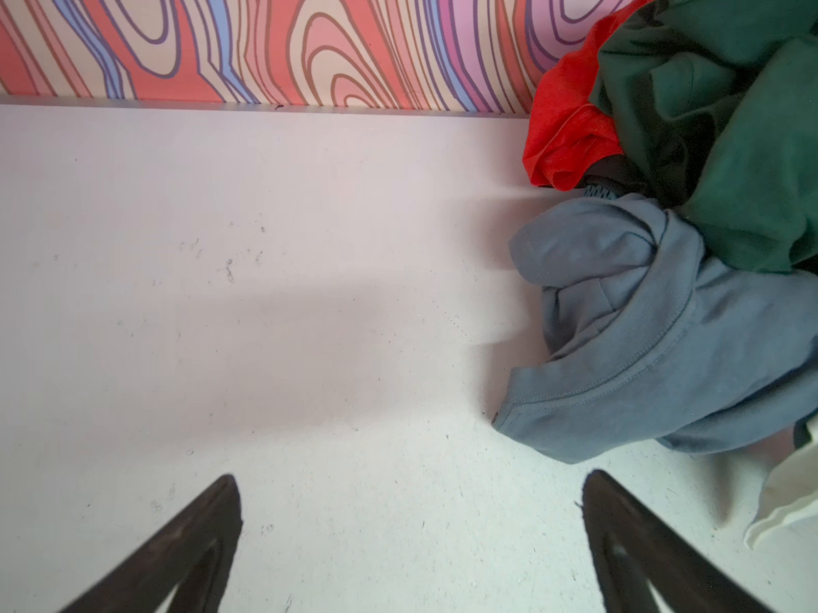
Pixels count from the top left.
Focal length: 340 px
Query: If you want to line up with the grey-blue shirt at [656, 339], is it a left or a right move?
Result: Right
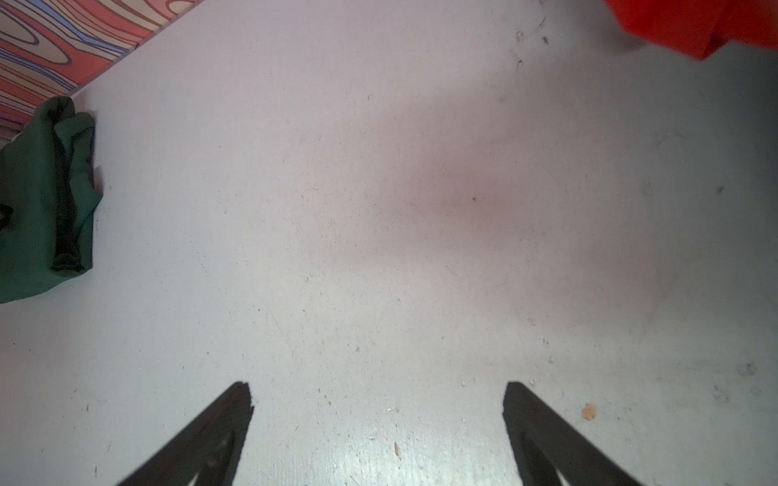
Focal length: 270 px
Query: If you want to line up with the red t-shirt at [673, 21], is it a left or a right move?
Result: Right
